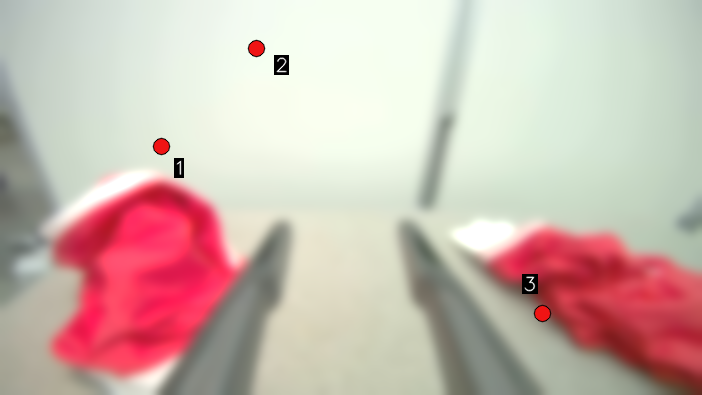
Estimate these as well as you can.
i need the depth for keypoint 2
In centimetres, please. 56.7
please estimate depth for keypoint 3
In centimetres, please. 25.8
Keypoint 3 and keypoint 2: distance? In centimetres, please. 66.8
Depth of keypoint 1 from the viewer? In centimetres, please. 62.9
